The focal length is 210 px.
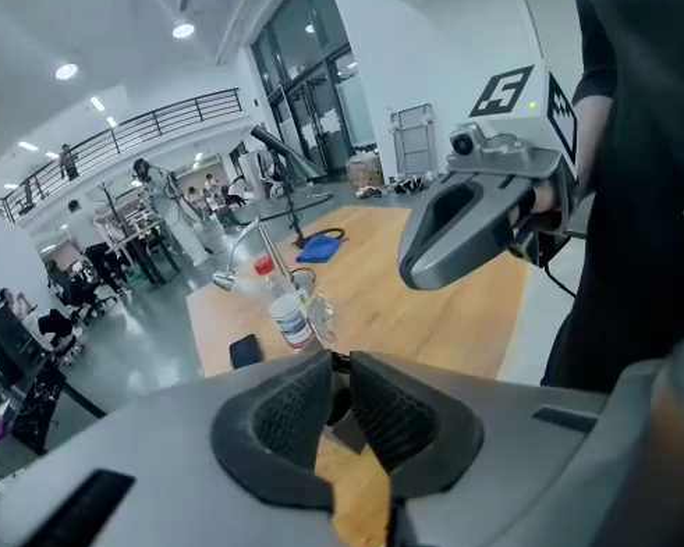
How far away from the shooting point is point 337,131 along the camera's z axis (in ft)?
12.013

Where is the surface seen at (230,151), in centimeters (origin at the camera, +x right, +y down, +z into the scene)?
(-301.5, -325.3, 468.1)

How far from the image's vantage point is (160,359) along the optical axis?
4.384 ft

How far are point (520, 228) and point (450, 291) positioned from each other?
0.370 m

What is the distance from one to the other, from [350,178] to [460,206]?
12.294 ft

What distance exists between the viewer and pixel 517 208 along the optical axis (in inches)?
4.32

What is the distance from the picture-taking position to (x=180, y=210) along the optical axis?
2224 mm

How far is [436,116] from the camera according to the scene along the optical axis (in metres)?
2.118

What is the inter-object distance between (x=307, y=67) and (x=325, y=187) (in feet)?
8.490

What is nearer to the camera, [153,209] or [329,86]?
[153,209]

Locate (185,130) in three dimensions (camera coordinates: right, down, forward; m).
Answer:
(-3.868, -3.451, 3.736)

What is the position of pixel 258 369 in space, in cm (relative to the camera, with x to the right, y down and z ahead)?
(-3.5, 4.2, 8.4)

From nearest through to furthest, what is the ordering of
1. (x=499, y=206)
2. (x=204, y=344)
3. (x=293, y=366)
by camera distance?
1. (x=293, y=366)
2. (x=499, y=206)
3. (x=204, y=344)

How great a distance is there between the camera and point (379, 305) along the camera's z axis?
0.511 meters

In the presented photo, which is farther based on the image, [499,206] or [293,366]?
[499,206]

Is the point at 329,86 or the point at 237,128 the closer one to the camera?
the point at 329,86

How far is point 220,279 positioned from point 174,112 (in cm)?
605.7

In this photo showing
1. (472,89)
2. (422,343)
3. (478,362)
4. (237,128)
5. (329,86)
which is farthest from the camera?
(237,128)

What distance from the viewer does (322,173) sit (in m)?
0.765

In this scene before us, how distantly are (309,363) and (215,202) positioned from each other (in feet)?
18.249

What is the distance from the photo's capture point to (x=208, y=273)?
2308mm

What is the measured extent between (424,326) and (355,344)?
0.147 m

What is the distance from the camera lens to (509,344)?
324 mm
